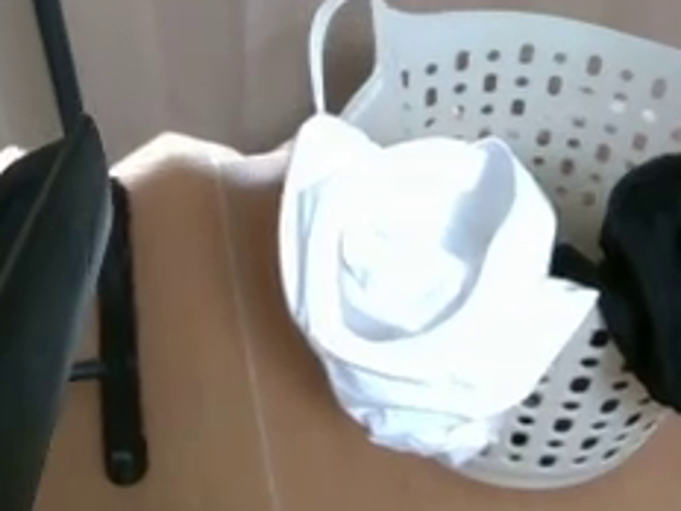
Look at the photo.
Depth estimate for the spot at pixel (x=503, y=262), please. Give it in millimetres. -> 682
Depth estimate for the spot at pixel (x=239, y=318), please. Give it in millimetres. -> 1091
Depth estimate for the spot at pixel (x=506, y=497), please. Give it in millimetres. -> 943
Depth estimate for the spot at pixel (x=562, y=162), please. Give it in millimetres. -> 1045
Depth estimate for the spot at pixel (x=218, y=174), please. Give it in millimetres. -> 1248
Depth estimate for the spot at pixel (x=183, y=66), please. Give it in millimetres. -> 1168
